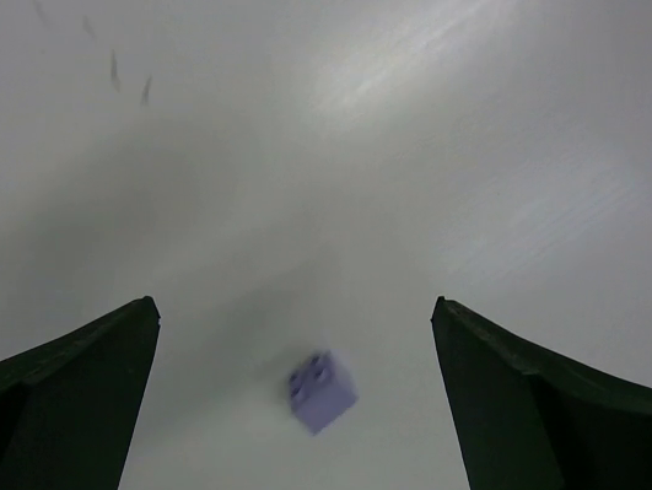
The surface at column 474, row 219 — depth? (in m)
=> 0.268 meters.
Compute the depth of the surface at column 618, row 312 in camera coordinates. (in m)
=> 0.293 meters.
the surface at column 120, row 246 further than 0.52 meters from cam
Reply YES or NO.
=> NO.
